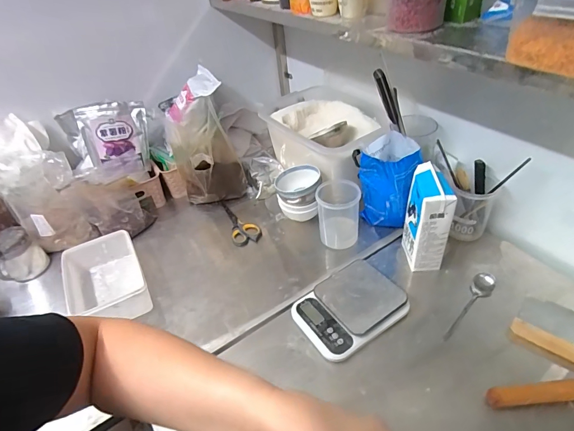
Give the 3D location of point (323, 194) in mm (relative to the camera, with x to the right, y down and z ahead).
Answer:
(83, -48, 838)

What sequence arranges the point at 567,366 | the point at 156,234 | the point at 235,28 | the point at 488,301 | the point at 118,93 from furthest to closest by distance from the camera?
the point at 118,93 → the point at 235,28 → the point at 156,234 → the point at 488,301 → the point at 567,366

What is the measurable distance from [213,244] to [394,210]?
444 mm

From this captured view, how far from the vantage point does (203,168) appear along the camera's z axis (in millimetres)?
933

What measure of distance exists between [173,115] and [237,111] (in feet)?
0.644

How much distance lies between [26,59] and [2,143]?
405 mm

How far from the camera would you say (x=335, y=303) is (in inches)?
27.49

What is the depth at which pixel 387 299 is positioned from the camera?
27.15 inches

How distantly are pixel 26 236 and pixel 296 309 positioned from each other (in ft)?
2.142

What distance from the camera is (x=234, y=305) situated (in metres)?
0.754

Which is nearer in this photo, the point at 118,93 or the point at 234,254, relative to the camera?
the point at 234,254

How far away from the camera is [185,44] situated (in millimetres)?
1182

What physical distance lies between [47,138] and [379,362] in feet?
3.193

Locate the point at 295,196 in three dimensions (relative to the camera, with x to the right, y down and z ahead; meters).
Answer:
(0.019, -0.045, 0.844)

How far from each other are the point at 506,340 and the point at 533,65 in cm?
46.9

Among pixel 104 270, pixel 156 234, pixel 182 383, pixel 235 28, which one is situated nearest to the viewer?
pixel 182 383

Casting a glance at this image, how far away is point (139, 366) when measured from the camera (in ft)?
1.037

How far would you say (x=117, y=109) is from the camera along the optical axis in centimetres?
93.1

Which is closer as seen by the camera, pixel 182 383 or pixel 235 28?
pixel 182 383

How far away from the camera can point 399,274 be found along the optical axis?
784 mm

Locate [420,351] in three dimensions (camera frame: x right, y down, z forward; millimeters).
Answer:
(238, 243, 649)

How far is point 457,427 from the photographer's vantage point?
0.549 metres

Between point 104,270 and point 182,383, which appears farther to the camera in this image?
point 104,270
